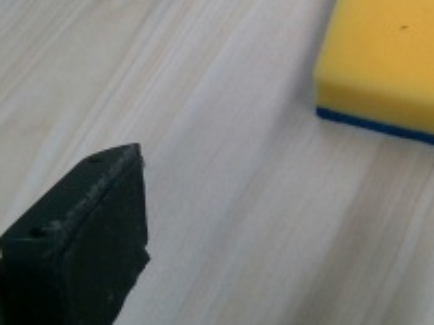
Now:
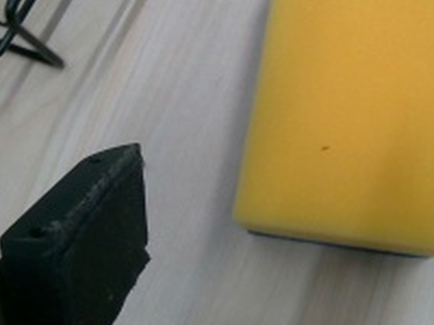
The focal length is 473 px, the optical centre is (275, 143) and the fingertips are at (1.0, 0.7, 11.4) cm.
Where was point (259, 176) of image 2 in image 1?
[341, 42]
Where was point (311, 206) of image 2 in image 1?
[386, 71]
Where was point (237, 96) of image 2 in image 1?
[318, 3]
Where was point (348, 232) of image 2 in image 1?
[418, 97]
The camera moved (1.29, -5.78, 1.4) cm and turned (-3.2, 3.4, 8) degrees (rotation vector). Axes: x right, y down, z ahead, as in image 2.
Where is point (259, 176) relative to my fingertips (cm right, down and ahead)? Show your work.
Same point in image 1: (341, 42)
Lens distortion: small
With the camera's turn undone = (341, 42) rotated by (3.2, -3.4, -8) degrees = (297, 8)
Shift in y = 8 - 176 = -168 px
Pixels from centre = 8 - 143 = -135 px
Depth = (focal length * move down - pixels from centre * move ahead) / shift = (473 * (-5.78) - (-135) * 1.4) / (-168) = (-2733.94 - (-189)) / (-168) = -2544.94 / (-168) = 15.1 cm
Right of the camera = (x - centre x) * depth / focal length = (259 - 275) * 15.1 / 473 = -0.5 cm
Down from the camera = (y - centre y) * depth / focal length = (176 - 143) * 15.1 / 473 = 1.1 cm
From the fingertips = (right, down, depth) - fingertips = (-0.5, 1.1, 15.1) - (1.0, 0.7, 11.4) = (-1.5, 0.4, 3.7) cm
Between the fingers? no
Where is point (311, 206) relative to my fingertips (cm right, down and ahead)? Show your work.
Same point in image 1: (386, 71)
Lens distortion: small
With the camera's turn undone = (386, 71) rotated by (3.2, -3.4, -8) degrees = (345, 32)
Shift in y = 32 - 206 = -174 px
Pixels from centre = 32 - 143 = -111 px
Depth = (focal length * move down - pixels from centre * move ahead) / shift = (473 * (-5.78) - (-111) * 1.4) / (-174) = (-2733.94 - (-155.4)) / (-174) = -2578.54 / (-174) = 14.8 cm
Right of the camera = (x - centre x) * depth / focal length = (311 - 275) * 14.8 / 473 = 1.1 cm
Down from the camera = (y - centre y) * depth / focal length = (206 - 143) * 14.8 / 473 = 2.0 cm
From the fingertips = (right, down, depth) - fingertips = (1.1, 2.0, 14.8) - (1.0, 0.7, 11.4) = (0.1, 1.3, 3.4) cm
Between the fingers? no
